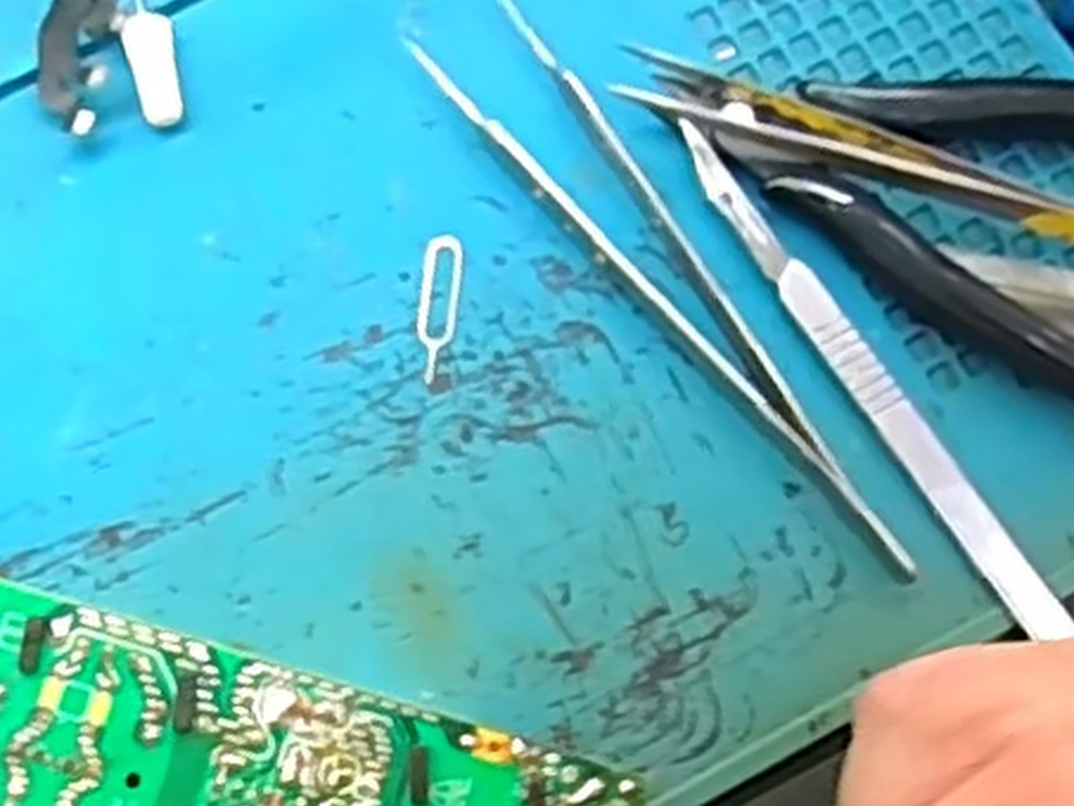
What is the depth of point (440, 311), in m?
0.303
